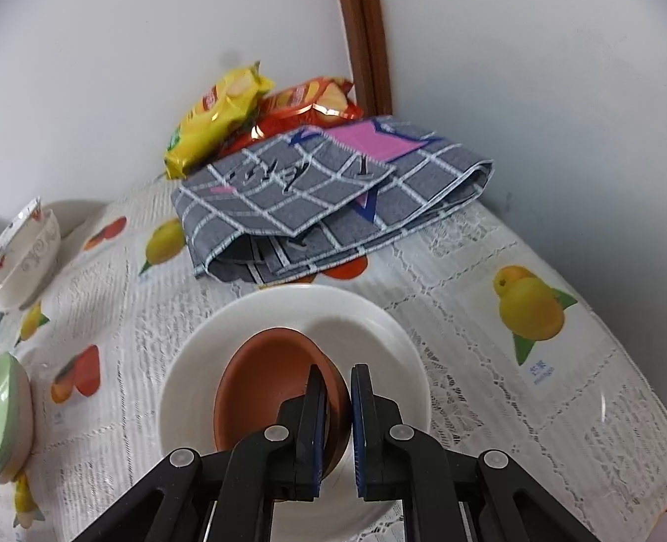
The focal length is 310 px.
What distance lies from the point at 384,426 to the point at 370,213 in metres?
0.183

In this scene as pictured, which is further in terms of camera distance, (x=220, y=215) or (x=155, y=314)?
(x=155, y=314)

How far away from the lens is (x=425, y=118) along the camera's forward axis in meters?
0.456

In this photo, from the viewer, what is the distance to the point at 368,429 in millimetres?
78

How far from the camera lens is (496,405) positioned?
0.141 meters

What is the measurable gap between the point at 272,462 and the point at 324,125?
35.3 centimetres

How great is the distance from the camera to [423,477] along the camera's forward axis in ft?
0.187

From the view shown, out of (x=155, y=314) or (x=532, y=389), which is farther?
(x=155, y=314)

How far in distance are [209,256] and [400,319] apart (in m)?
0.126

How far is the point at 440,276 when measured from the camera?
211 mm

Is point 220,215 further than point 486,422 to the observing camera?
Yes

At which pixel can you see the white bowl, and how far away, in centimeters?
(372, 340), 13.6 centimeters

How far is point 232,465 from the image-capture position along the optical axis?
0.200 feet

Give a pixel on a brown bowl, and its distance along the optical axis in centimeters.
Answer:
(272, 394), 12.2 centimeters

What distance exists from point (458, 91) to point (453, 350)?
1.218 ft

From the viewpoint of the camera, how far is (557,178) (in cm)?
27.5

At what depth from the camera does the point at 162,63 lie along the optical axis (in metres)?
0.349

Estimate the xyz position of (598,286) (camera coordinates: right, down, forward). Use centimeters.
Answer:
(31.7, 1.0, 26.4)

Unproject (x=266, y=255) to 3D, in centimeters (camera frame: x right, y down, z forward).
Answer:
(-4.8, -1.2, 21.9)
